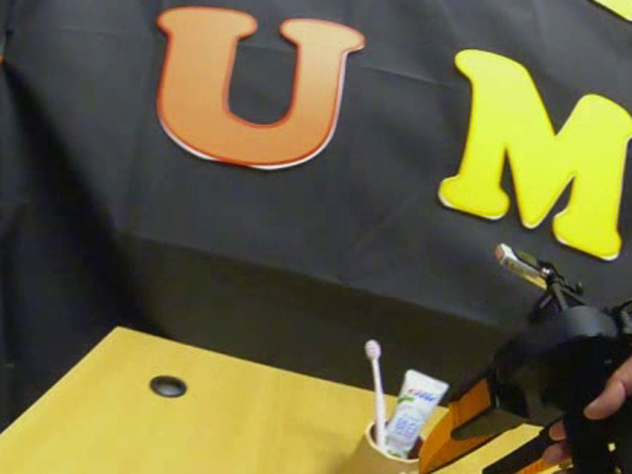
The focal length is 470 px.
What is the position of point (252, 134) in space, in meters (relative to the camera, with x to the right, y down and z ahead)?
(-0.084, -0.173, 0.667)

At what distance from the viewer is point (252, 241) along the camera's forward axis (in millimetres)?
680

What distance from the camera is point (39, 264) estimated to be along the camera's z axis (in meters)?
0.69

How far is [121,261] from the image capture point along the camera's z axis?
2.213ft

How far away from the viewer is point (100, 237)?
67.6 cm

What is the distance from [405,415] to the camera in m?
0.46

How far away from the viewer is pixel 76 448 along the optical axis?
1.152 feet

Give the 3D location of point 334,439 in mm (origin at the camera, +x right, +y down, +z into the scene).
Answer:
(38, 276, 522)

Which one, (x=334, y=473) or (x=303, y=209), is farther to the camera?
(x=303, y=209)

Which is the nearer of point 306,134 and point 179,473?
point 179,473

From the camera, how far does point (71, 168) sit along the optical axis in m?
0.66

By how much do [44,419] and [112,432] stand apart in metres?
0.07

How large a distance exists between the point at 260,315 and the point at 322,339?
0.352ft

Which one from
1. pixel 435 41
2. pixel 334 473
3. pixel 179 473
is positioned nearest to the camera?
pixel 179 473

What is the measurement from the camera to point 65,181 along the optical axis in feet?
2.17

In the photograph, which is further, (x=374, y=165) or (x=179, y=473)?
(x=374, y=165)

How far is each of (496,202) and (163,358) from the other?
56.5 centimetres

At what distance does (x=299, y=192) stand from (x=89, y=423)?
0.45 meters

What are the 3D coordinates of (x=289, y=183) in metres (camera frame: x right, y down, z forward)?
(-0.036, -0.087, 0.668)

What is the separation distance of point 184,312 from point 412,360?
0.38 m

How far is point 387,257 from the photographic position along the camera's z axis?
2.245 feet

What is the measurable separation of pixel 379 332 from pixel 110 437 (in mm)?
437

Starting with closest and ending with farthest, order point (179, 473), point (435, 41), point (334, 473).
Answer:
1. point (179, 473)
2. point (334, 473)
3. point (435, 41)
